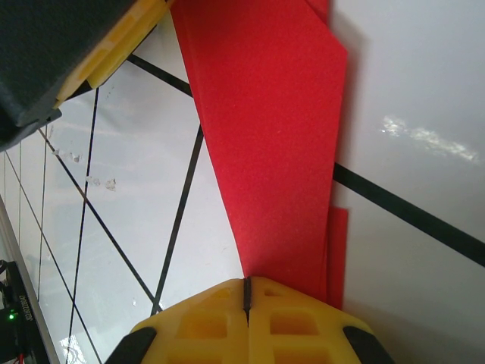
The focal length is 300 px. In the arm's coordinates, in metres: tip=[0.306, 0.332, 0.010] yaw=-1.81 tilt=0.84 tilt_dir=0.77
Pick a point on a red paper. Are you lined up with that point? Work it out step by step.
Red paper: at (265, 64)
Going straight down, the gripper lands at: (258, 291)
Offset right in the image ≈ 0.008 m
Offset up in the image ≈ 0.068 m
Image right, in the arm's axes = (cos(yaw), sin(yaw)) = (cos(-1.81), sin(-1.81)) = (-0.237, -0.972)
Image up, in the arm's axes = (-sin(yaw), cos(yaw)) = (0.972, -0.237)
Move = offset right × image right + offset up × image up = 0.008 × (-0.237, -0.972) + 0.068 × (0.972, -0.237) = (0.064, -0.024) m
New position = tip + move = (0.306, 0.332) + (0.064, -0.024) = (0.370, 0.308) m
Distance to move = √(0.064² + (-0.024)²) = 0.068 m
Lined up (within 0.02 m)? 0.068 ≥ 0.02, so no
